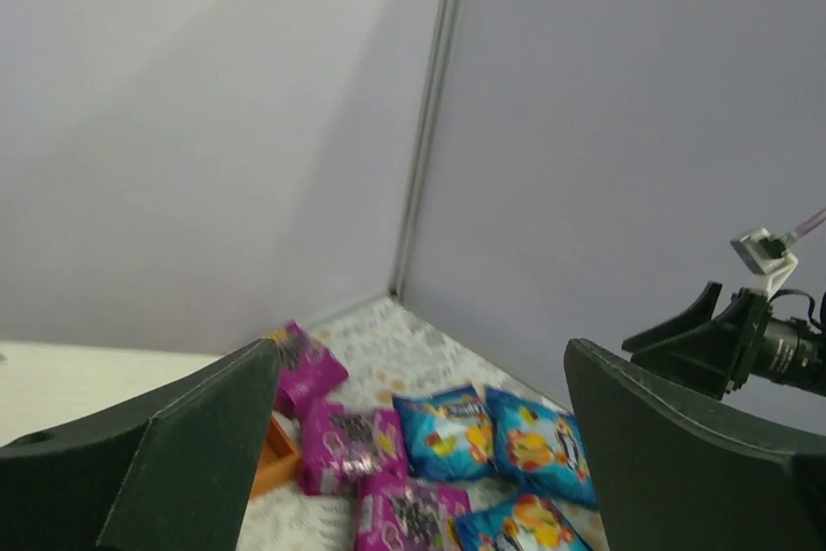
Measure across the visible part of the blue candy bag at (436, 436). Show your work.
Actual size ≈ 14.8 cm
Endpoints: (405, 442), (492, 428)
Size in the image = sqrt((492 - 405)^2 + (442 - 428)^2) = 88 px
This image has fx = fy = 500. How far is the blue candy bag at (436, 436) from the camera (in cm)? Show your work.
Depth = focal length * actual size / size in the image = 500 * 14.8 / 88 = 84.1 cm
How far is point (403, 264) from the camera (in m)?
1.218
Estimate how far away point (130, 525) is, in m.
0.074
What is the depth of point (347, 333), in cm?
104.1
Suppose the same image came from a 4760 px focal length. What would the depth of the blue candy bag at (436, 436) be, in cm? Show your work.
Depth = focal length * actual size / size in the image = 4760 * 14.8 / 88 = 800.5 cm
